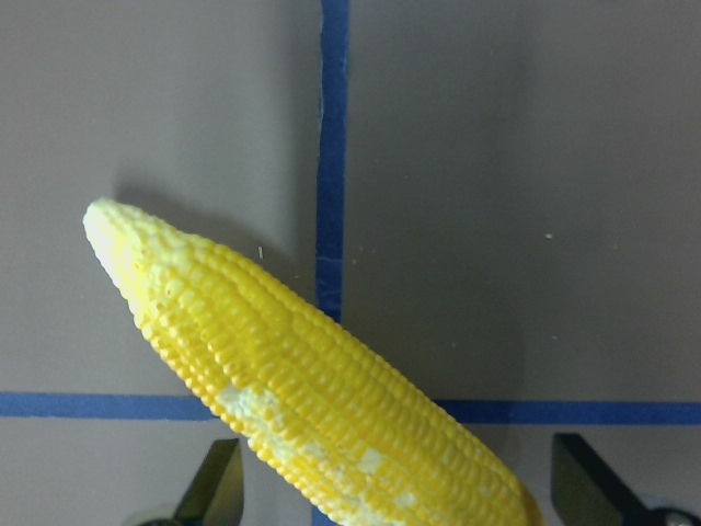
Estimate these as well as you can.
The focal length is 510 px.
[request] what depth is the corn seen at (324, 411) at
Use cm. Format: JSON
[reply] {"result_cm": 15.5}
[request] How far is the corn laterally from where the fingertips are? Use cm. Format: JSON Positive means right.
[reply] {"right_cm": -2.1}
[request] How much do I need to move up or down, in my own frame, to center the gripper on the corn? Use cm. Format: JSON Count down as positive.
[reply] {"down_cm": -1.3}
